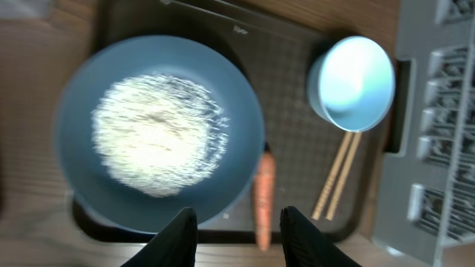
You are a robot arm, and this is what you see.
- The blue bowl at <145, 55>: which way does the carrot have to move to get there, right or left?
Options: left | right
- left
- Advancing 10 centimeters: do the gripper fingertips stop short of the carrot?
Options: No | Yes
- Yes
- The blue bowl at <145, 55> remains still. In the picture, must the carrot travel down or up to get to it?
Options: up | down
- up
